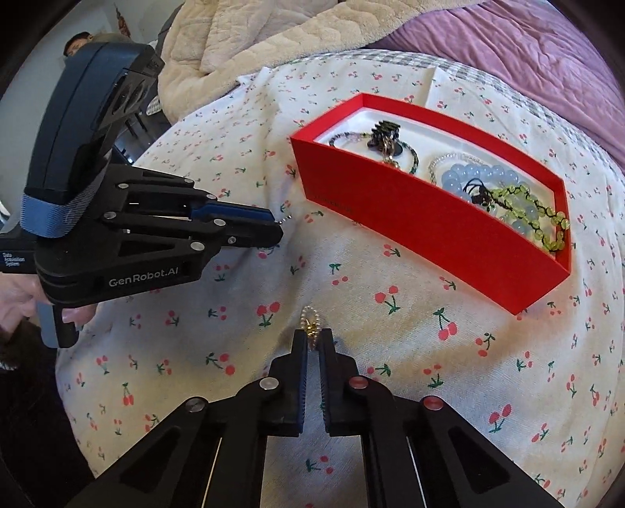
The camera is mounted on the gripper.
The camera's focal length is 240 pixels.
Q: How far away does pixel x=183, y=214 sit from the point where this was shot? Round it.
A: Somewhere near 14 centimetres.
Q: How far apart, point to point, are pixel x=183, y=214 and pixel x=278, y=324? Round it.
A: It's about 9 centimetres.
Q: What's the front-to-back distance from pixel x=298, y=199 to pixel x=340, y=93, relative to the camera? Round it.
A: Just about 9 centimetres.
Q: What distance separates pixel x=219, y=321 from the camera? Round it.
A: 14 centimetres, roughly.
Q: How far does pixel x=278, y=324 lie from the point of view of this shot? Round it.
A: Estimated at 13 centimetres.
